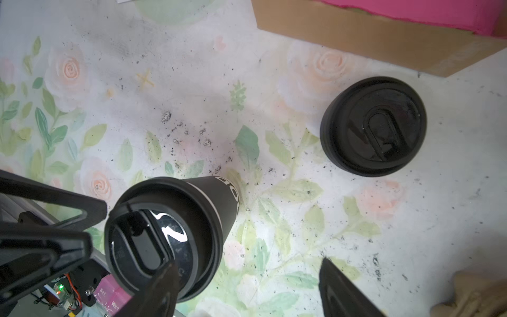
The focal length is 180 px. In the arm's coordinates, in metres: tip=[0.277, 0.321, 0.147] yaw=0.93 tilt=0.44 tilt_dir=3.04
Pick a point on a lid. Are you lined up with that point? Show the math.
Lid: at (374, 121)
Going straight down, the gripper lands at: (274, 198)
Gap right in the picture ≈ 0.092 m
Gap up in the picture ≈ 0.084 m
Picture right, in the arm's axes = (cos(yaw), sin(yaw)) = (cos(0.93), sin(0.93)) = (0.598, 0.802)
Picture up, in the arm's axes = (-sin(yaw), cos(yaw)) = (-0.802, 0.598)
Move = gap right * picture right + gap up * picture up = 0.092 * (0.598, 0.802) + 0.084 * (-0.802, 0.598) = (-0.012, 0.124) m
Target = tip + move = (0.277, 0.321) + (-0.012, 0.124) = (0.265, 0.445) m
Distance to move = sqrt((-0.012)^2 + 0.124^2) = 0.125 m
Lined up (within 0.02 m)? 0.125 >= 0.02, so no
